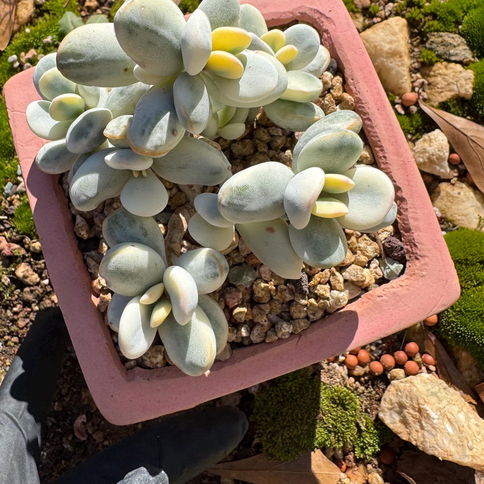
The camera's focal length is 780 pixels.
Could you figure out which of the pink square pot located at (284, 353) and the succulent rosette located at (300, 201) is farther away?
The pink square pot is farther.

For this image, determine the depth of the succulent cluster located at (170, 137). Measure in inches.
Its depth is about 8.2 in.

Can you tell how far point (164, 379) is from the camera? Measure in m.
0.262 m.

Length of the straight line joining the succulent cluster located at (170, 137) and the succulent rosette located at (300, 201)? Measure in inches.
They're about 1.5 in apart.

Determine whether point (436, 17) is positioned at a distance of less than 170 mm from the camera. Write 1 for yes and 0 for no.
0

